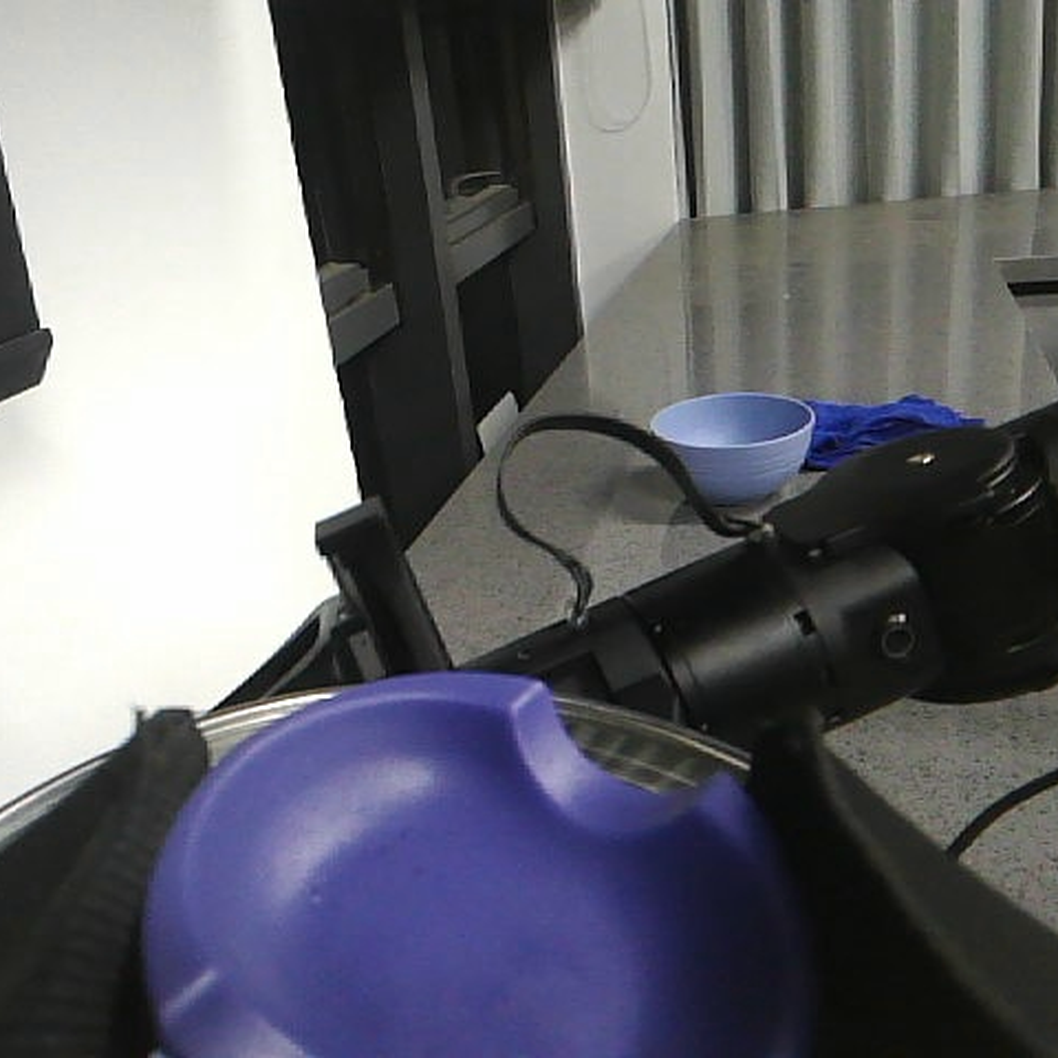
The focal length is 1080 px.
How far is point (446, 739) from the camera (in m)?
0.097
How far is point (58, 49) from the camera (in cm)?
53.4
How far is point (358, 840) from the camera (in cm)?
9.2
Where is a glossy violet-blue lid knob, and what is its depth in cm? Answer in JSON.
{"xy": [474, 880], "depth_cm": 9.0}
